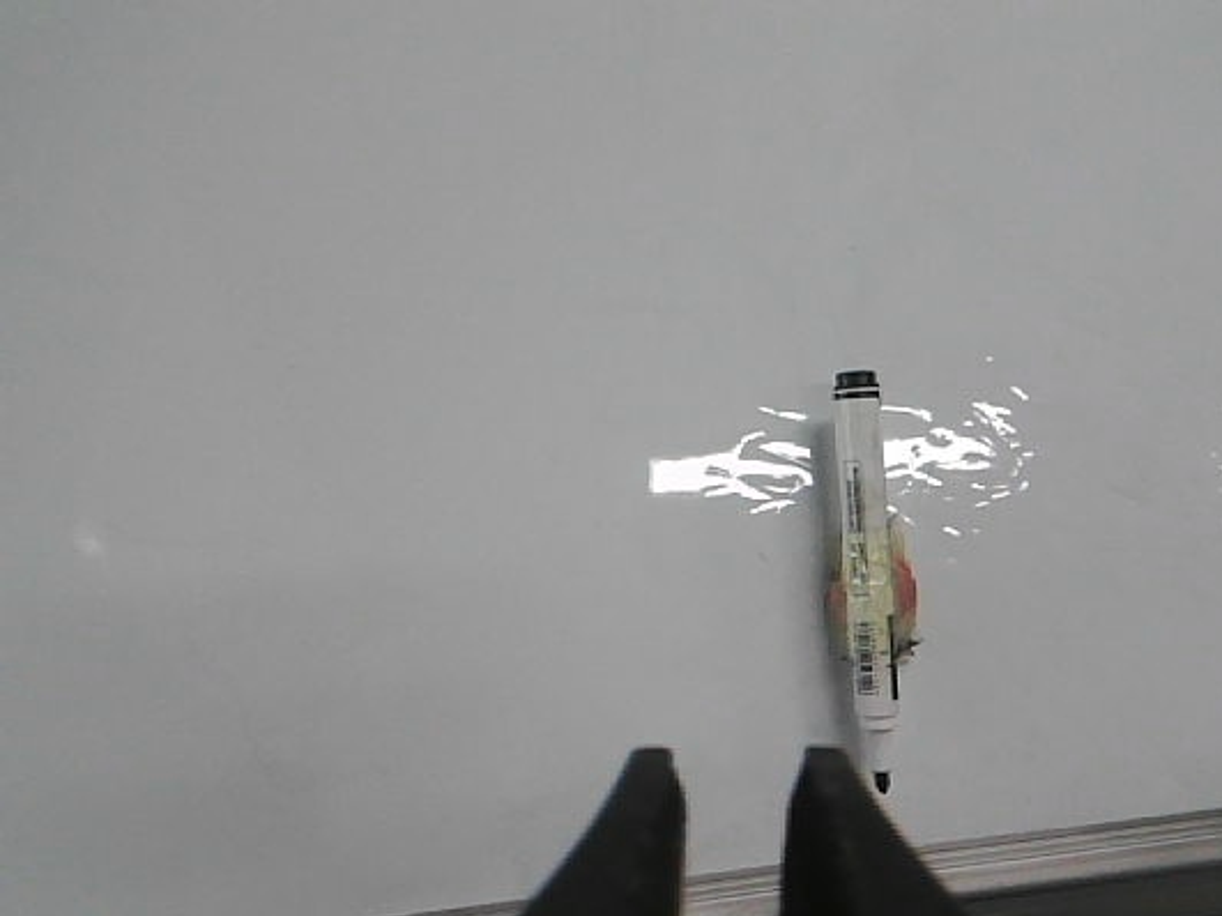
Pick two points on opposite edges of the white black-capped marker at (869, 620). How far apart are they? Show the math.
Actual span ≈ 13.5 cm
Opposite edges: (856, 371), (878, 789)
Apparent span = √((878 - 856)² + (789 - 371)²) = 419 px
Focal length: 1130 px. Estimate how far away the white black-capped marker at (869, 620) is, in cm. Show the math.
Depth = focal length × actual span / apparent span = 1130 × 13.5 / 419 = 36.4 cm
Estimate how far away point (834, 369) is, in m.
0.384
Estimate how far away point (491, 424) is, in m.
0.369
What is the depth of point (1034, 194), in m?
0.395
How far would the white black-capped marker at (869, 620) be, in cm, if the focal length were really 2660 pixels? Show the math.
Depth = focal length × actual span / apparent span = 2660 × 13.5 / 419 = 85.7 cm
